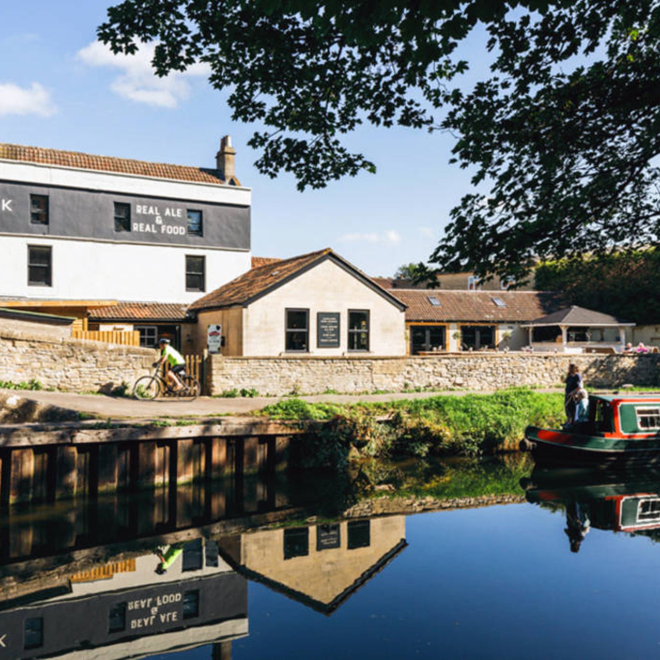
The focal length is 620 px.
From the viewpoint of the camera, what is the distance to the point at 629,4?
7.74 metres

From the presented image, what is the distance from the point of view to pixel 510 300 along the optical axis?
43594mm

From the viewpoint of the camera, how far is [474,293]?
43.1 metres

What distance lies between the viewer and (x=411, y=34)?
17.1 ft

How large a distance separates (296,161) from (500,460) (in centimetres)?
1156

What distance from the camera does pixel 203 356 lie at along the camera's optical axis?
21312 millimetres

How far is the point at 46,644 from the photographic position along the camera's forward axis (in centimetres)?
752

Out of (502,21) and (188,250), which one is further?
(188,250)

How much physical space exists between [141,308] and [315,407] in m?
14.3

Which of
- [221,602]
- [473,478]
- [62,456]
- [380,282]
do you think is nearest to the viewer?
[221,602]

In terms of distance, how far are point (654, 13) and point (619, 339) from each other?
121 feet

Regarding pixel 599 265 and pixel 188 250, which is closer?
pixel 599 265

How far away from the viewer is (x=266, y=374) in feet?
71.3

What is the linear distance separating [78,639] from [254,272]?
23.5 m

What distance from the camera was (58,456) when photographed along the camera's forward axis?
1259cm

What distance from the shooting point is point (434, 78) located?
31.3 feet

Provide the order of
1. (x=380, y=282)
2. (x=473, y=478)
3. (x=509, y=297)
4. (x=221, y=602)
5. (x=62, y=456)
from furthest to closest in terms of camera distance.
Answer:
(x=380, y=282) → (x=509, y=297) → (x=473, y=478) → (x=62, y=456) → (x=221, y=602)

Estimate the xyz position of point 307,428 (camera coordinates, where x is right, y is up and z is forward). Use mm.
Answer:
(-586, -2566, 16125)

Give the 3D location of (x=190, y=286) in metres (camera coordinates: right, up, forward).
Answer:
(-7.03, 2.19, 31.11)

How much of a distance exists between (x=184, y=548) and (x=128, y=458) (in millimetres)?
3408

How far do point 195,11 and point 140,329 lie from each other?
2102cm

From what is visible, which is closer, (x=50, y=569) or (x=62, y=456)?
(x=50, y=569)

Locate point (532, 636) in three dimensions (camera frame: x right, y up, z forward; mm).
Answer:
(2472, -3739, 7520)
